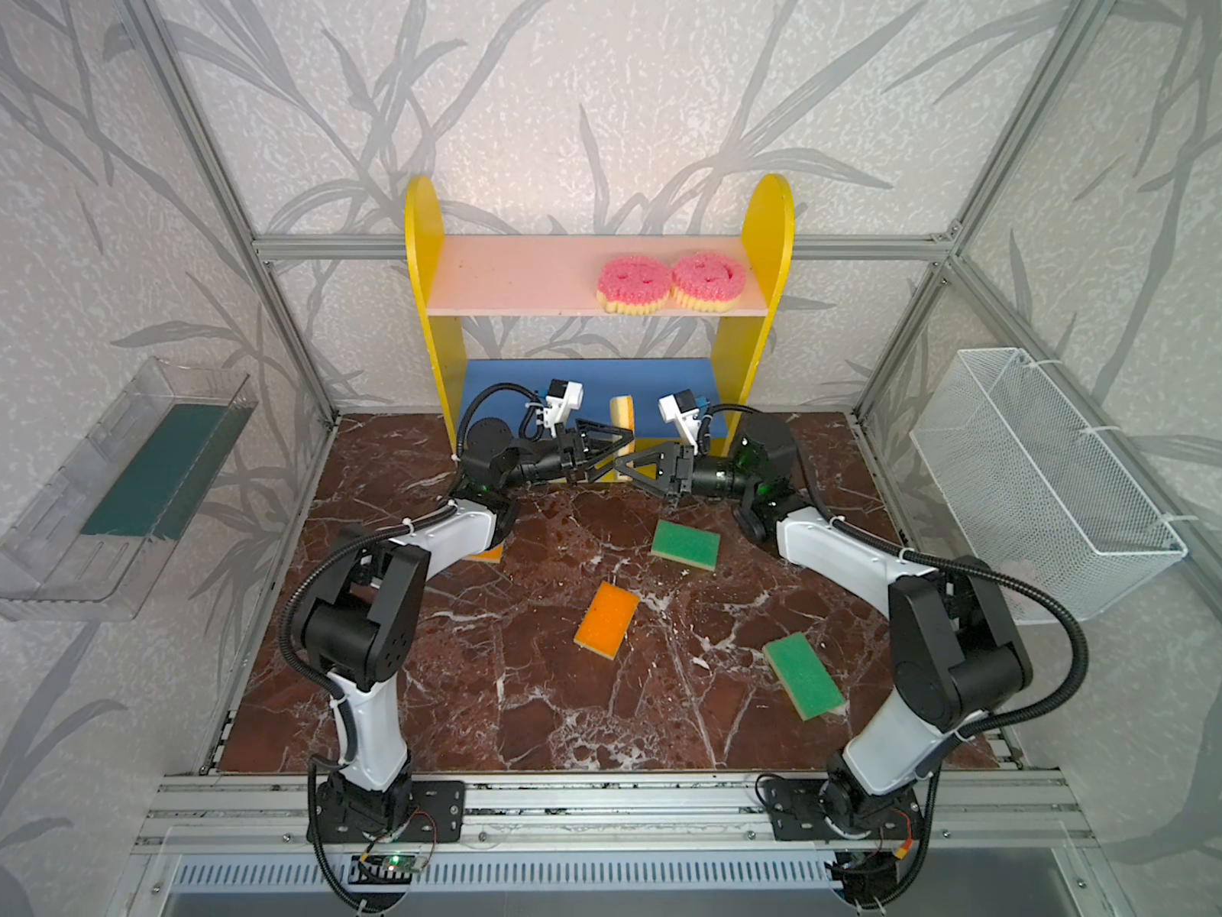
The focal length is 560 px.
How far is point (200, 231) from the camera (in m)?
0.859
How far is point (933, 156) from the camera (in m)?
0.876
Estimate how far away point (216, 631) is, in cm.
90.1
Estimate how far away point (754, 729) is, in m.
0.827
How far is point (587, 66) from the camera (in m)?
0.782
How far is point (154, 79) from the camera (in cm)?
75.5
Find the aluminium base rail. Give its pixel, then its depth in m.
(621, 814), 0.766 m
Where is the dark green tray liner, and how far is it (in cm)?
(179, 462), 66.1 cm
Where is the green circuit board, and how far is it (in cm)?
(405, 862), 71.5 cm
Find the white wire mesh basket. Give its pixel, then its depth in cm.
(1072, 516), 62.3 cm
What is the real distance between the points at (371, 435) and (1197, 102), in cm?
130.6
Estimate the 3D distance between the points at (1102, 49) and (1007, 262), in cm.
27.0
